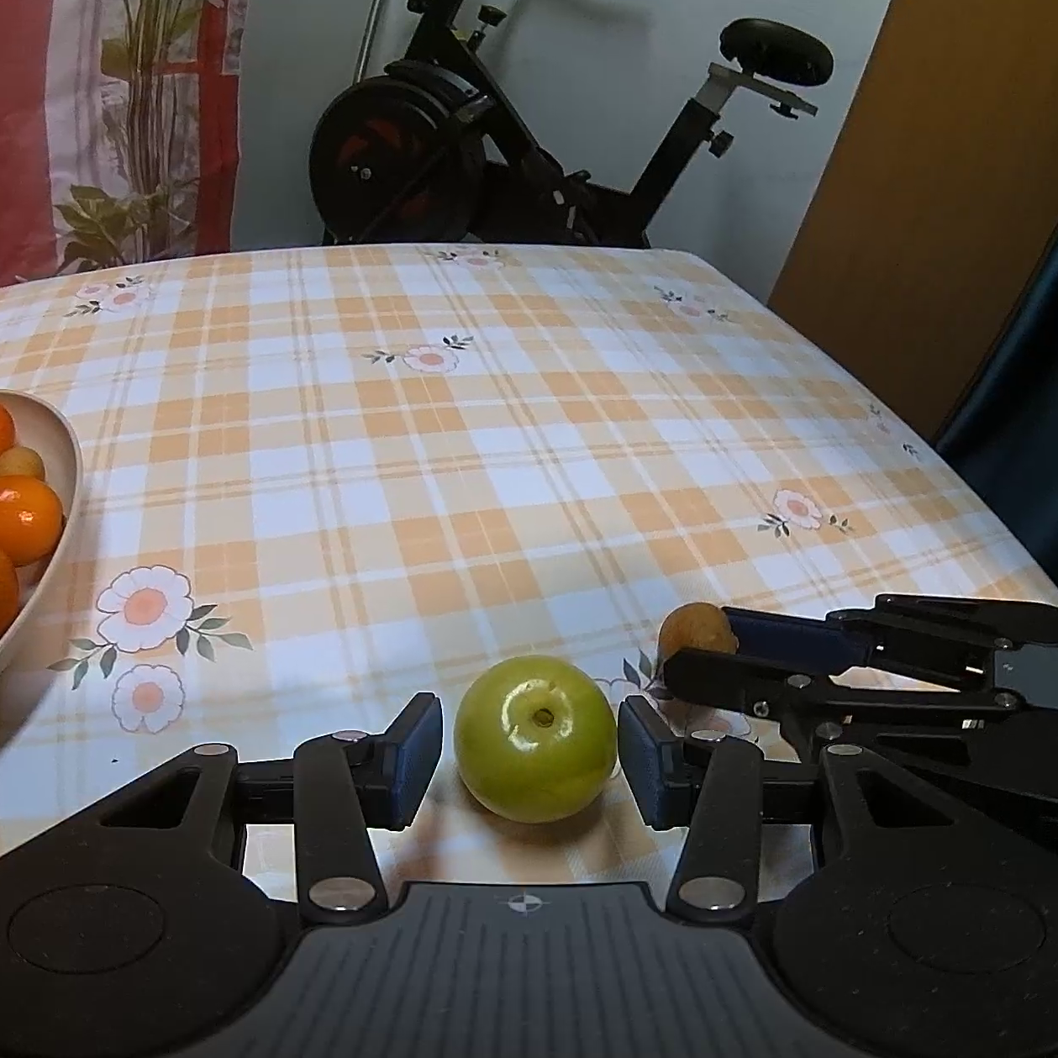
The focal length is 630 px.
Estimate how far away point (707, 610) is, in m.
0.213
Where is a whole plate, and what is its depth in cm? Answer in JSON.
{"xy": [42, 428], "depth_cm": 22.0}
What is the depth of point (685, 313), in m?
0.471
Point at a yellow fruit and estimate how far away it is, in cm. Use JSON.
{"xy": [18, 462], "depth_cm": 19.7}
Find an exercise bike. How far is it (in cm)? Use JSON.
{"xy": [402, 166], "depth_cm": 115.5}
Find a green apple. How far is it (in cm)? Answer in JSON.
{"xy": [537, 751], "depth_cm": 15.0}
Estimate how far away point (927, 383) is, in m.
0.727
